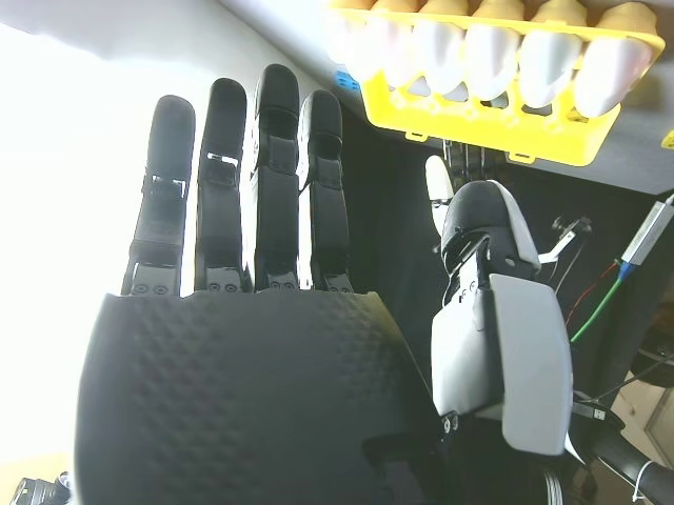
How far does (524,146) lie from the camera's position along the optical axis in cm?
38.0

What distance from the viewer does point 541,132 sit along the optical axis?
369 mm

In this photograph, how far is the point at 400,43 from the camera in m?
0.290

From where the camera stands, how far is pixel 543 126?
0.360m

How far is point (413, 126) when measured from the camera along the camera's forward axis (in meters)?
0.435

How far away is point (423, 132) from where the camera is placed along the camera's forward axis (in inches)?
16.89

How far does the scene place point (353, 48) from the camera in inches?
12.29

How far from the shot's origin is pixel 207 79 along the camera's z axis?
0.427m

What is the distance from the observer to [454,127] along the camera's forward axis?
411 millimetres
